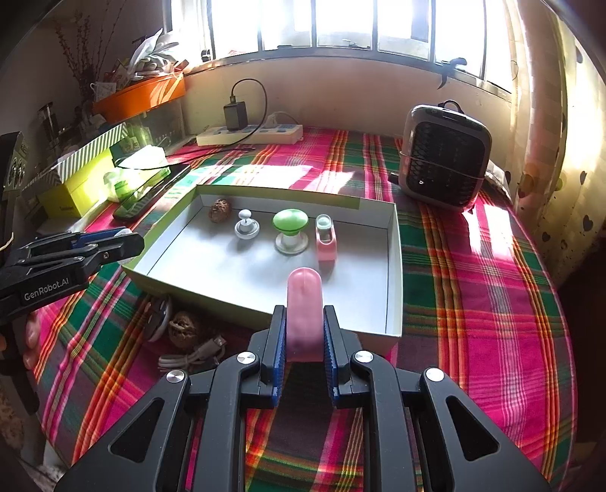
Which lies at a shorter distance from the camera: pixel (428,352) or pixel (352,216)? Answer: Of pixel (352,216) and pixel (428,352), the one nearer the lens is pixel (428,352).
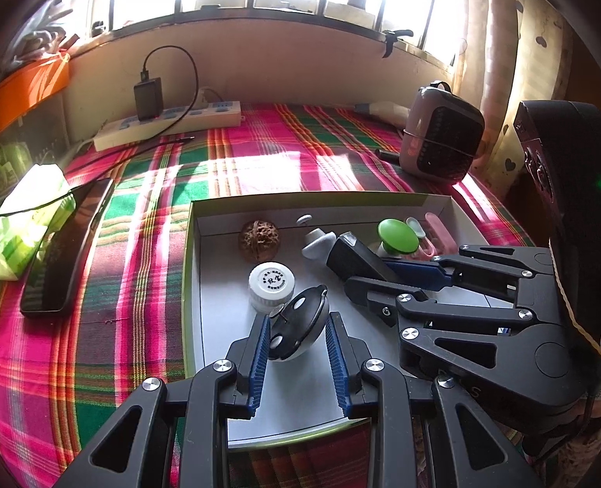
Which lies at a shorter distance from the camera: pixel (343,329) or pixel (483,225)? Answer: Of pixel (483,225) and pixel (343,329), the one nearer the lens is pixel (343,329).
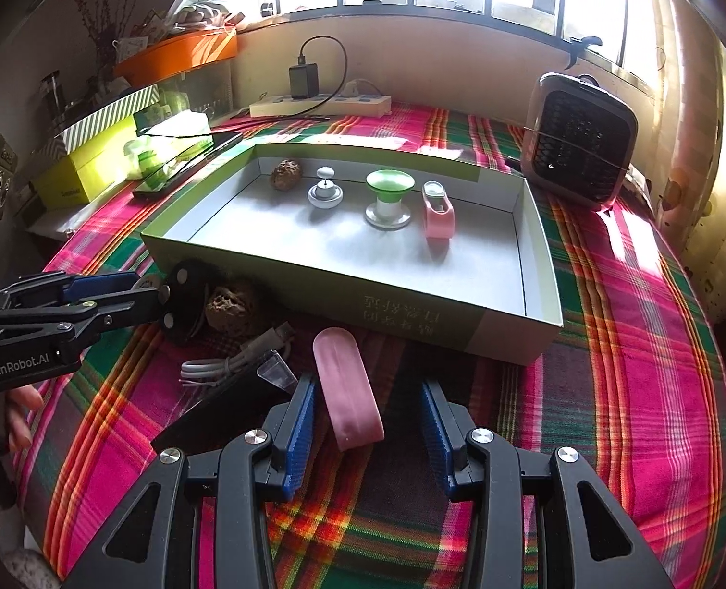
Which lies at a shorter distance from the camera: pixel (362,236) or pixel (424,494)? Answer: Of pixel (424,494) and pixel (362,236), the one nearer the lens is pixel (424,494).
